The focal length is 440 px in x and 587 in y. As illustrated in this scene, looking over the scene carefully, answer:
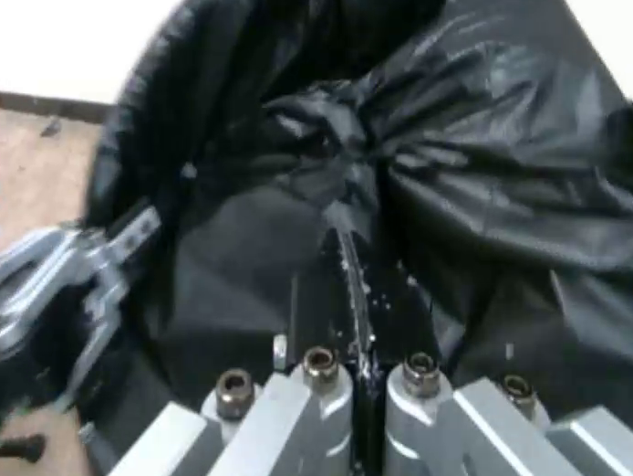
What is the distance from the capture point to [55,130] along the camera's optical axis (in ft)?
3.982

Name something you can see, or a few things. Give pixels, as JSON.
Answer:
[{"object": "bag", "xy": [461, 132]}]

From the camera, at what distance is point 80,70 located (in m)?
1.007

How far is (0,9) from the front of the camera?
3.230 ft

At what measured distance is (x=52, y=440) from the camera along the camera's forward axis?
736 mm

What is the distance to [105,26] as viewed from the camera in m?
0.845

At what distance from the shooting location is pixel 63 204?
1044 millimetres

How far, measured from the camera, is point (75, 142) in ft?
3.771

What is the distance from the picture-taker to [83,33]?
89.9 centimetres

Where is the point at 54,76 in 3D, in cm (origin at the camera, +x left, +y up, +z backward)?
(64.8, 29.9, -108.2)
